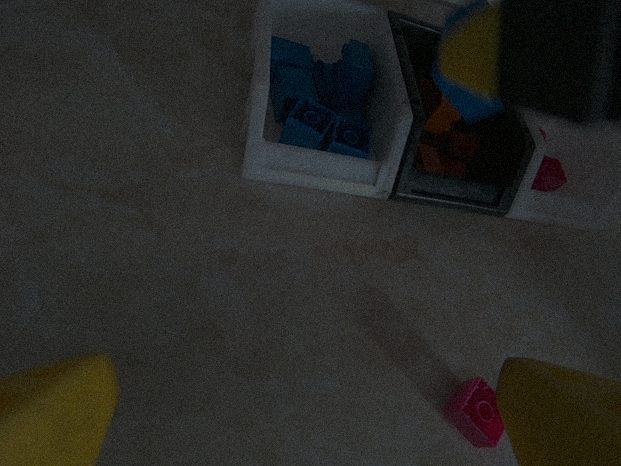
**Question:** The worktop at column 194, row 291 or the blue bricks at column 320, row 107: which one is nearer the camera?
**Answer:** worktop

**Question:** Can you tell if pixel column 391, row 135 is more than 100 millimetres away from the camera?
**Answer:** yes

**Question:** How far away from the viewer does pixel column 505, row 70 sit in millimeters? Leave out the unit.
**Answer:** 142

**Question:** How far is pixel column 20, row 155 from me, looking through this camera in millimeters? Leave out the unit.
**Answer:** 263

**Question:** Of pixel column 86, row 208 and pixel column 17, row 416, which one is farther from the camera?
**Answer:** pixel column 86, row 208

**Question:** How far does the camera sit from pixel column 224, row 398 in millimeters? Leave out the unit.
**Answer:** 230

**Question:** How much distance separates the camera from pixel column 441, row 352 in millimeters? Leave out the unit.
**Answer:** 291

